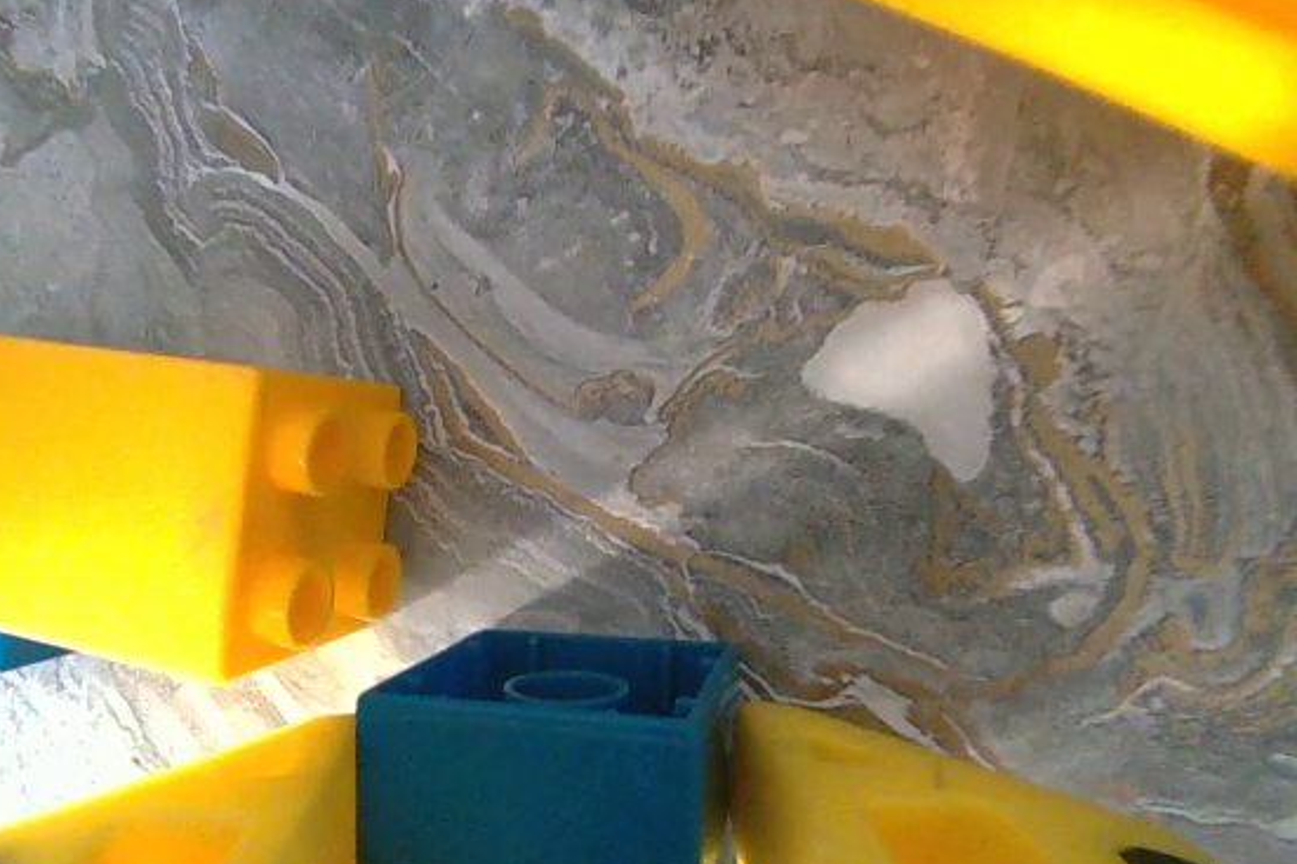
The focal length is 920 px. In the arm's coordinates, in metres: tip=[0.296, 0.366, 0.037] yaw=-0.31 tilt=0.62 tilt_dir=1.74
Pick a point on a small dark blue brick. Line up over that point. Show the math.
Small dark blue brick: pixel (528, 780)
Spot straight below the gripper: (557, 756)
Error right in the image ~ 0.002 m
Error up in the image ~ 0.003 m
Image right, in the arm's axes = (cos(yaw), sin(yaw)) = (cos(-0.31), sin(-0.31)) = (0.952, -0.305)
Image up, in the arm's axes = (-sin(yaw), cos(yaw)) = (0.305, 0.952)
Move = error right * image right + error up * image up = 0.002 * (0.952, -0.305) + 0.003 * (0.305, 0.952) = (0.003, 0.002) m
Target = tip + move = (0.296, 0.366) + (0.003, 0.002) = (0.299, 0.368) m
Length of the move = sqrt(0.003**2 + 0.002**2) = 0.004 m
Lined up already (within 0.02 m)? 0.004 < 0.02, so yes
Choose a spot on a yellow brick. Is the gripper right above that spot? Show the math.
Yellow brick: pixel (147, 507)
Spot straight below the gripper: (557, 756)
Error right in the image ~ -0.038 m
Error up in the image ~ 0.027 m
Image right, in the arm's axes = (cos(yaw), sin(yaw)) = (cos(-0.31), sin(-0.31)) = (0.952, -0.305)
Image up, in the arm's axes = (-sin(yaw), cos(yaw)) = (0.305, 0.952)
Move = error right * image right + error up * image up = -0.038 * (0.952, -0.305) + 0.027 * (0.305, 0.952) = (-0.028, 0.037) m
Target = tip + move = (0.296, 0.366) + (-0.028, 0.037) = (0.268, 0.403) m
Length of the move = sqrt((-0.028)**2 + 0.037**2) = 0.046 m
Lined up (within 0.02 m)? 0.046 >= 0.02, so no
